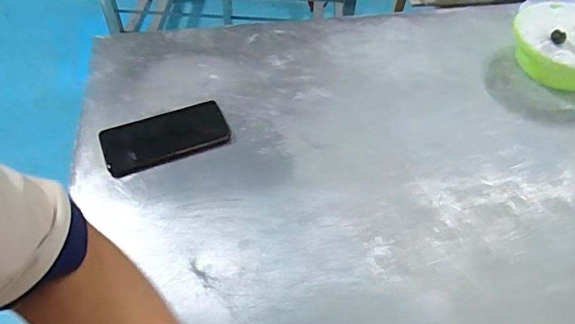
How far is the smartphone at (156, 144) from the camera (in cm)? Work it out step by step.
Edges: (103, 156), (226, 121)
Physical span across the line of sight ≈ 16.9 cm
Span in the image = √((226 - 103)² + (156 - 121)²) = 128 px
Focal length ≈ 460 px
Distance = focal length · physical span / span in the image = 460 · 16.9 / 128 = 60.7 cm
